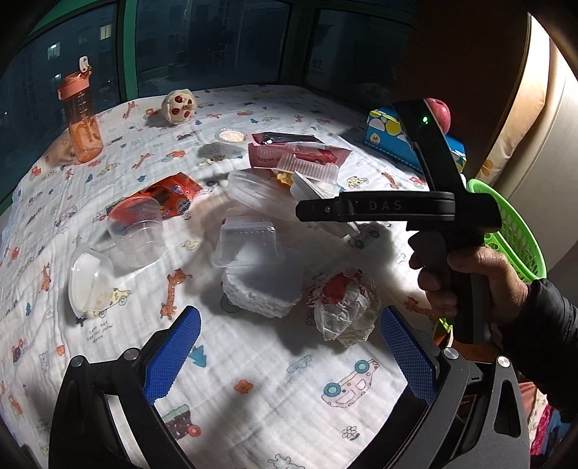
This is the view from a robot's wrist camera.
**Question:** depth of the spot at pixel <109, 171>
I need it in mm.
**Answer:** approximately 290 mm

**Question:** depth of the spot at pixel <125, 128>
I need it in mm.
**Answer:** approximately 399 mm

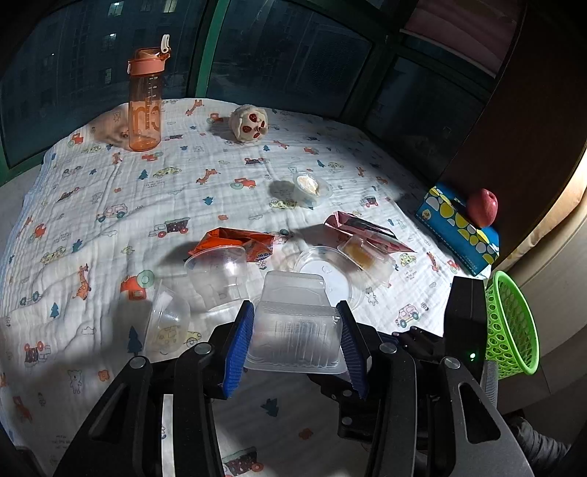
**Question:** depth of the spot at pixel <322, 384>
I need it in mm.
**Answer:** approximately 164 mm

**Question:** depth of the spot at pixel <327, 106>
I need it in mm.
**Answer:** approximately 721 mm

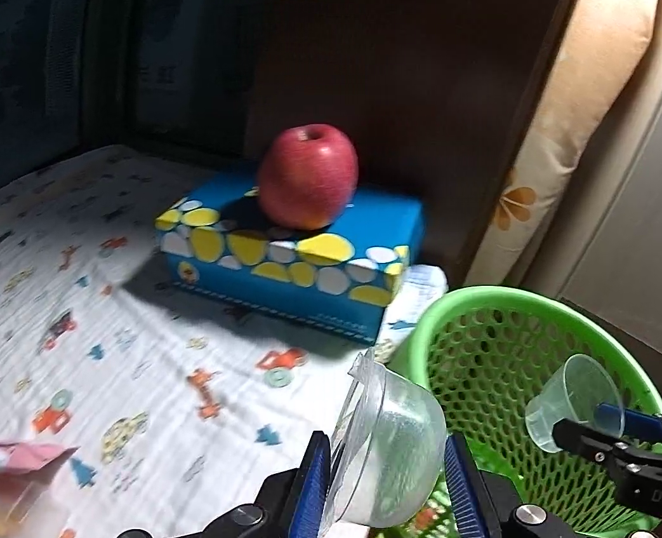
**Question:** depth of the spot at pixel <420, 437>
I need it in mm.
**Answer:** approximately 108 mm

**Question:** depth of the spot at pixel <188, 245>
I need it in mm.
**Answer:** approximately 336 mm

